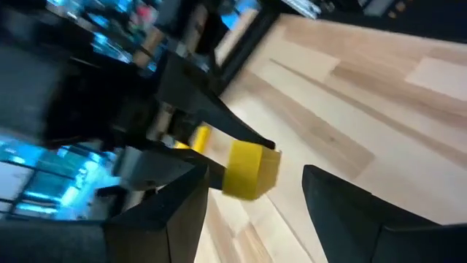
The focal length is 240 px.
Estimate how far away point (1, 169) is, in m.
3.62
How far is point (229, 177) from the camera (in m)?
0.12
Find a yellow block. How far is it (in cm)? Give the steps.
Location: (250, 176)
Edges: (245, 198), (258, 145)
Size in pixels = sqrt((258 - 245)^2 + (198 - 145)^2) = 55 px
Physical size ≈ 2.9 cm
Depth = focal length * physical size / size in pixels = 240 * 2.9 / 55 = 12.7 cm
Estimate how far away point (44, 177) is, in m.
4.06
